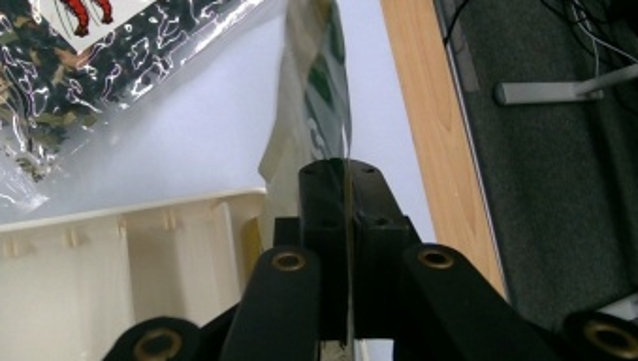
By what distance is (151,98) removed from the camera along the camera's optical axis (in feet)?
0.792

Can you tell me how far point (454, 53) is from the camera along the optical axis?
1.296 m

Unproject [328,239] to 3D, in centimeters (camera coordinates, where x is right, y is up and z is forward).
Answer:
(0.2, -1.1, 7.7)

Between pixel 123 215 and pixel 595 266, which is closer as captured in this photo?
pixel 123 215

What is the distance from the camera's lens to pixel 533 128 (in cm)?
139.9

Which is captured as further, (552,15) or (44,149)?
(552,15)

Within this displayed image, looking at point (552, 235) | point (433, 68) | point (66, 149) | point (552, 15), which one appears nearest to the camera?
point (66, 149)

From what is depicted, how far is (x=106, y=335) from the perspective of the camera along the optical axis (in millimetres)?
218

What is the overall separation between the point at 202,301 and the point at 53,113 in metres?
0.133

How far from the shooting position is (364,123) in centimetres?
31.0

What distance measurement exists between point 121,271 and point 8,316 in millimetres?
55

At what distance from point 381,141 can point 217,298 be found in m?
0.163

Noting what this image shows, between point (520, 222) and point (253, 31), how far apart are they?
1263 mm

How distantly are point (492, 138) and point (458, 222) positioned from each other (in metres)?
1.071

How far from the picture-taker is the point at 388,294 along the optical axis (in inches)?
3.14

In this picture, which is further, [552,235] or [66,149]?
[552,235]

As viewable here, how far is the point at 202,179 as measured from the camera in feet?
0.830

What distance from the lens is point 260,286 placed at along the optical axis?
0.064m

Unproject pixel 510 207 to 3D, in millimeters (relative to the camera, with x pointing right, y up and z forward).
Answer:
(600, -85, 1310)

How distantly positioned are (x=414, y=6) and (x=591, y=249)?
4.664ft

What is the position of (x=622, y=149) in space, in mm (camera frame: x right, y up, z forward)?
(1144, 119, 1587)

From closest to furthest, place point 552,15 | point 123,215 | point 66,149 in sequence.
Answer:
1. point 123,215
2. point 66,149
3. point 552,15

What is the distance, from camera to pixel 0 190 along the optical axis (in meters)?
0.205
